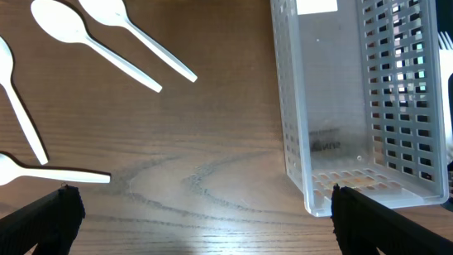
is the gripper right of the white plastic spoon at [59, 20]?
Answer:
yes
Right or left? Which way must the white basket at [356, 52] be moved for it to appear horizontally centred in the photo?
Answer:
left
Which vertical direction in the image should the gripper move in to line up with the white plastic spoon at [59, 20]?
Answer:
up
